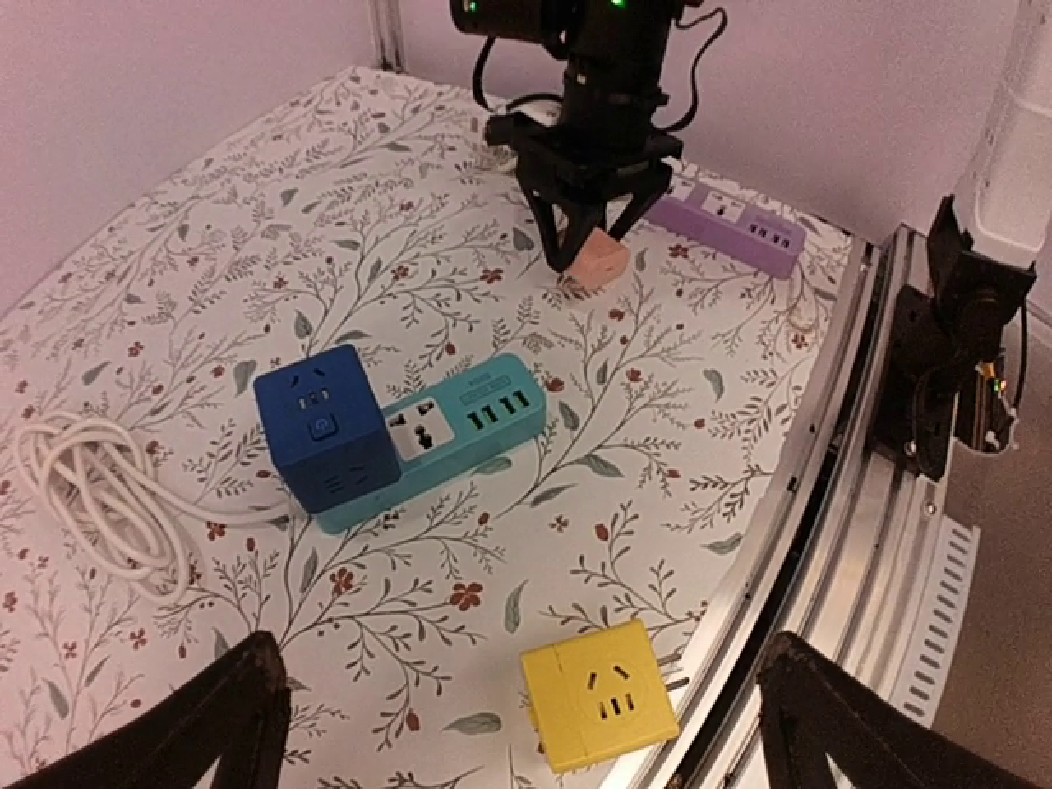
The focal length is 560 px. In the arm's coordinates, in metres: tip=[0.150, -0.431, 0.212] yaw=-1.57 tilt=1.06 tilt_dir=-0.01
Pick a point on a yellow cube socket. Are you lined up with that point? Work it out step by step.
Yellow cube socket: pixel (597, 686)
Where the gripper would land if lowered vertically: (513, 716)
Error right in the image ≈ 0.036 m
Error up in the image ≈ 0.011 m
Image right, in the arm's axes = (cos(yaw), sin(yaw)) = (cos(-1.57), sin(-1.57)) = (0.001, -1.000)
Image up, in the arm's axes = (-sin(yaw), cos(yaw)) = (1.000, 0.001)
Move = error right · image right + error up · image up = 0.036 · (0.001, -1.000) + 0.011 · (1.000, 0.001) = (0.011, -0.036) m
Goal = tip + move = (0.150, -0.431) + (0.011, -0.036) = (0.161, -0.467) m
Length of the move = √(0.011² + (-0.036)²) = 0.038 m
Lined up (within 0.02 m)? 0.038 ≥ 0.02, so no
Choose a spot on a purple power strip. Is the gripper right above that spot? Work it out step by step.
Purple power strip: pixel (743, 230)
Where the gripper would land if lowered vertically: (513, 716)
Error right in the image ≈ 0.189 m
Error up in the image ≈ 0.350 m
Image right, in the arm's axes = (cos(yaw), sin(yaw)) = (cos(-1.57), sin(-1.57)) = (0.001, -1.000)
Image up, in the arm's axes = (-sin(yaw), cos(yaw)) = (1.000, 0.001)
Move = error right · image right + error up · image up = 0.189 · (0.001, -1.000) + 0.350 · (1.000, 0.001) = (0.350, -0.189) m
Goal = tip + move = (0.150, -0.431) + (0.350, -0.189) = (0.500, -0.620) m
Length of the move = √(0.350² + (-0.189)²) = 0.398 m
Lined up (within 0.02 m)? 0.398 ≥ 0.02, so no
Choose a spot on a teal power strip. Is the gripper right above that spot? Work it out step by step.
Teal power strip: pixel (484, 411)
Where the gripper would land if lowered vertically: (513, 716)
Error right in the image ≈ -0.020 m
Error up in the image ≈ 0.173 m
Image right, in the arm's axes = (cos(yaw), sin(yaw)) = (cos(-1.57), sin(-1.57)) = (0.001, -1.000)
Image up, in the arm's axes = (-sin(yaw), cos(yaw)) = (1.000, 0.001)
Move = error right · image right + error up · image up = -0.020 · (0.001, -1.000) + 0.173 · (1.000, 0.001) = (0.173, 0.020) m
Goal = tip + move = (0.150, -0.431) + (0.173, 0.020) = (0.323, -0.411) m
Length of the move = √(0.173² + 0.020²) = 0.174 m
Lined up (within 0.02 m)? 0.174 ≥ 0.02, so no
